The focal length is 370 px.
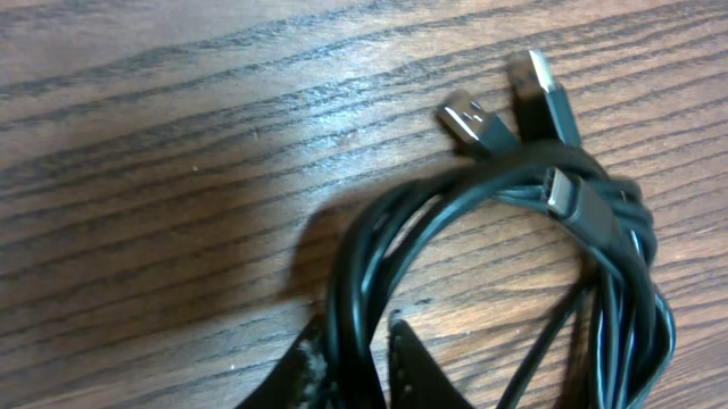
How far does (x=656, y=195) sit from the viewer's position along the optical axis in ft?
0.50

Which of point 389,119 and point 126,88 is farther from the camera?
point 389,119

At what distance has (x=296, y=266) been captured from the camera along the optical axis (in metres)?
0.11

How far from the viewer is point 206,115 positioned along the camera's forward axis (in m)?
0.10

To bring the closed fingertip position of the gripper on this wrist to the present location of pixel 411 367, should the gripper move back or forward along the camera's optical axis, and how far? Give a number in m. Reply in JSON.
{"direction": "back", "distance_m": 0.029}

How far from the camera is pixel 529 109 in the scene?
0.12 meters

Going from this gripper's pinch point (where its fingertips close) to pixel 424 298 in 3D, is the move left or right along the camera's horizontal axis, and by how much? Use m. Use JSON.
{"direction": "right", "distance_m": 0.021}

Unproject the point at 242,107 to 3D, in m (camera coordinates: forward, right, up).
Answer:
(0.101, -0.033, 0.027)

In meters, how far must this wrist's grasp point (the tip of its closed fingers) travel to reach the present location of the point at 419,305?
0.04

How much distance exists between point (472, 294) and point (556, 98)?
2.87 inches

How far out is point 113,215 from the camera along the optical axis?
95mm

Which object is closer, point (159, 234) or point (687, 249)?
point (159, 234)

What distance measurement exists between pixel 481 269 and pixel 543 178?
0.04m

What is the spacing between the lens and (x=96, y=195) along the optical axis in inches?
3.67

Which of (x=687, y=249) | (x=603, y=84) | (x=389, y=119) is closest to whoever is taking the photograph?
(x=389, y=119)

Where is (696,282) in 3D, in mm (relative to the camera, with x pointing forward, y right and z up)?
(166, 150, -35)

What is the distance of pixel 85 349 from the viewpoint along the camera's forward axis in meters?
0.10

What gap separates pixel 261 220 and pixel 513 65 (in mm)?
97

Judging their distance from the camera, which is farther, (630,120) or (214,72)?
(630,120)

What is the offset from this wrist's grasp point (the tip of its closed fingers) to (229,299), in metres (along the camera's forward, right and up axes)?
(0.011, -0.038, 0.007)

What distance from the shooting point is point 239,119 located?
0.331 feet

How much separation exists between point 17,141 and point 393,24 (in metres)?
0.10

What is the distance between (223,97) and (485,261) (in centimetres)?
9.9

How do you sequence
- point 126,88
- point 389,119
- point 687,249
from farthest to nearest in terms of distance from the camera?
point 687,249
point 389,119
point 126,88

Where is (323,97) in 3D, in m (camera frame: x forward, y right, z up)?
(0.107, -0.012, 0.031)

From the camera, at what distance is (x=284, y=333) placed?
112mm

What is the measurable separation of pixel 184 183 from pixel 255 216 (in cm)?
2.0
